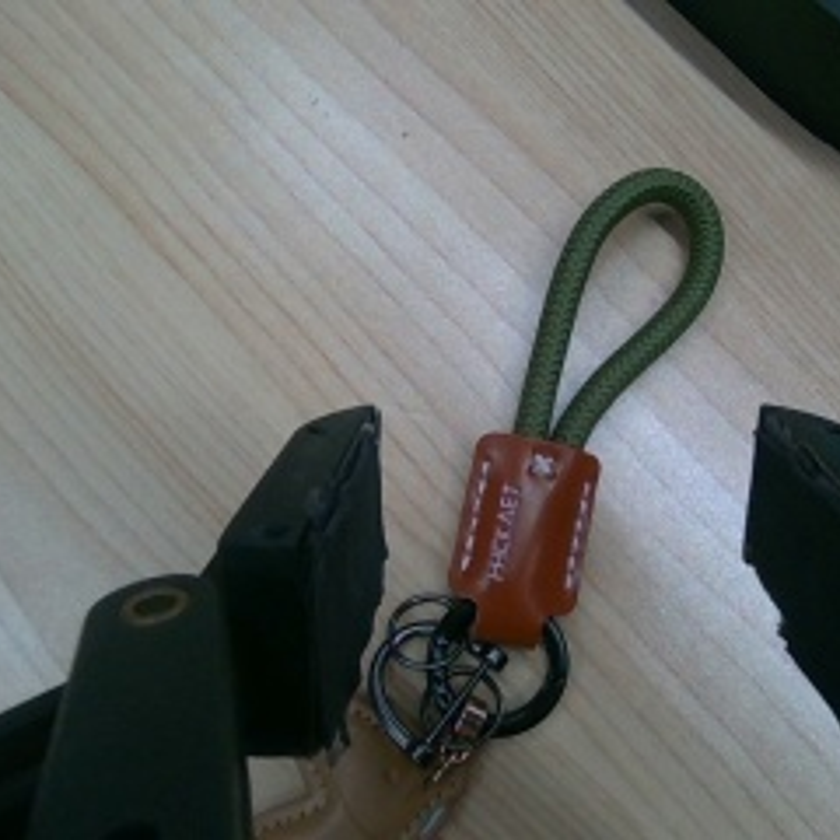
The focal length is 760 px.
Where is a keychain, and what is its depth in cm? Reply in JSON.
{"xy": [533, 526], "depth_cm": 14.5}
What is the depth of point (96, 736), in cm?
5.2
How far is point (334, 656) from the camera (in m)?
0.076
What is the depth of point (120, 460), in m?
0.159
